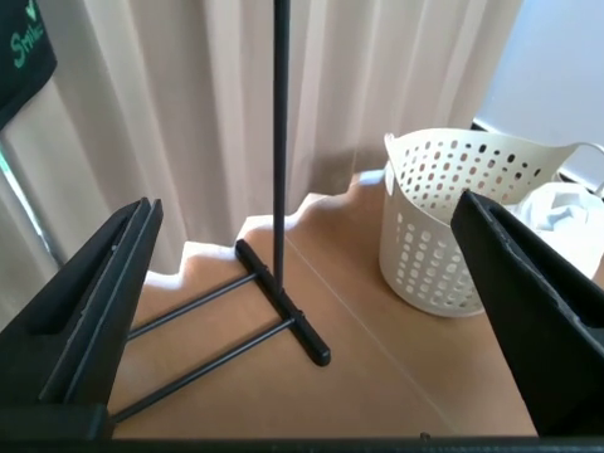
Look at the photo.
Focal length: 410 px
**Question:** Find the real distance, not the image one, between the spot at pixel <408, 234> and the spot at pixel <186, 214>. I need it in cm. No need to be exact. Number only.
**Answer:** 56

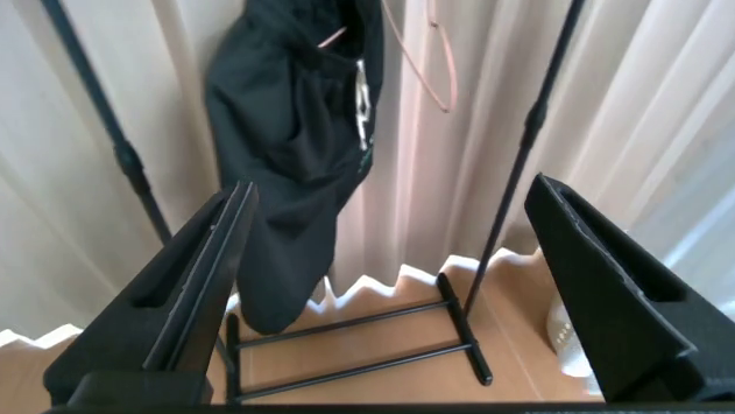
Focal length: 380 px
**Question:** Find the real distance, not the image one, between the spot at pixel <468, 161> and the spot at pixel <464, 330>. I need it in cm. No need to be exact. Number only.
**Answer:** 58

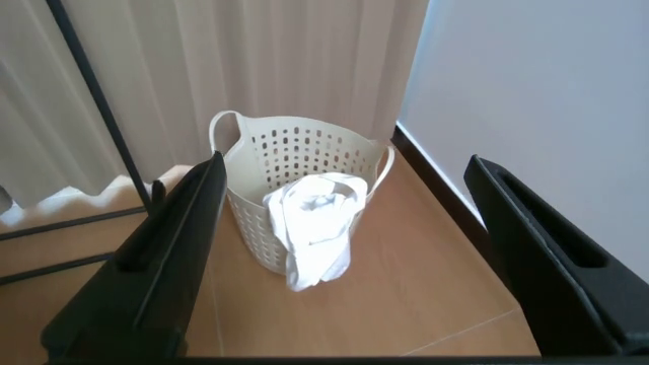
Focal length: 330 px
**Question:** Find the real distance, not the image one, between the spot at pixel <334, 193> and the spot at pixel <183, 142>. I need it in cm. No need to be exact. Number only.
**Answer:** 69

